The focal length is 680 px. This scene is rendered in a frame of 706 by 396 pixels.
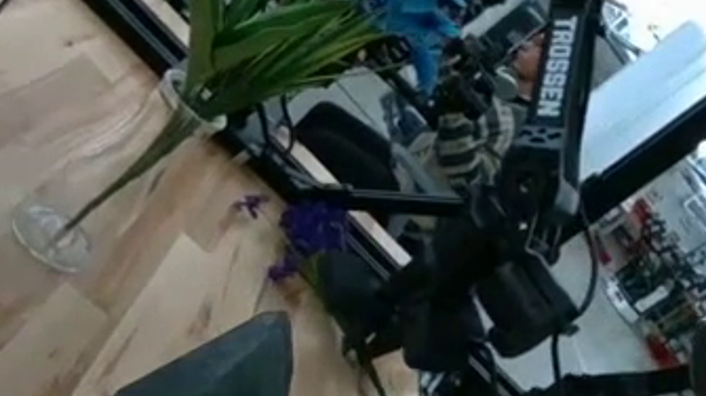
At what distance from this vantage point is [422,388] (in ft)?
2.610

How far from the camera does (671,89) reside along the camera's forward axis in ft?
13.705

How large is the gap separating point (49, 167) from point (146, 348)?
0.527 feet

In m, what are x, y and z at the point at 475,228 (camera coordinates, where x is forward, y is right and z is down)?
(0.584, 0.107, 0.027)

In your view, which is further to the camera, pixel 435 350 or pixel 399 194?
pixel 399 194

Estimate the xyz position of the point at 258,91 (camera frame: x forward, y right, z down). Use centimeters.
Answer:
(41.7, -5.4, -6.2)

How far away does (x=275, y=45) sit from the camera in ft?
1.254

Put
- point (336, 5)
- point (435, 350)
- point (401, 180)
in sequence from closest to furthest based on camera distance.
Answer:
1. point (336, 5)
2. point (435, 350)
3. point (401, 180)

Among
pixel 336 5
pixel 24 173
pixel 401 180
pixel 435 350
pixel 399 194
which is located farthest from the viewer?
pixel 401 180

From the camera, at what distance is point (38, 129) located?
564 millimetres

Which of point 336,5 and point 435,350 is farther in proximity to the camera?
point 435,350

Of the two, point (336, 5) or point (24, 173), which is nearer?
point (336, 5)

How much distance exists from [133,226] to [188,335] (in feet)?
0.346

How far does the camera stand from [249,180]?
2.643 feet

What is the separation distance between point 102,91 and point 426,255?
342 millimetres

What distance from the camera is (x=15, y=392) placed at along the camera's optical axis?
15.44 inches

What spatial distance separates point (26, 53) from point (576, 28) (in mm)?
474

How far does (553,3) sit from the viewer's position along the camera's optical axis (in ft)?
1.990

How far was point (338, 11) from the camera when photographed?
35.8cm

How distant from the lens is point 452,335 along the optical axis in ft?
1.977

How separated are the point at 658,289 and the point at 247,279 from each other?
4.188 meters

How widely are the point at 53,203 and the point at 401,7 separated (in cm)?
31.0

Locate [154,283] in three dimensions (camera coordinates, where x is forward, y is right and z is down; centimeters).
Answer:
(54.7, -15.1, 6.7)
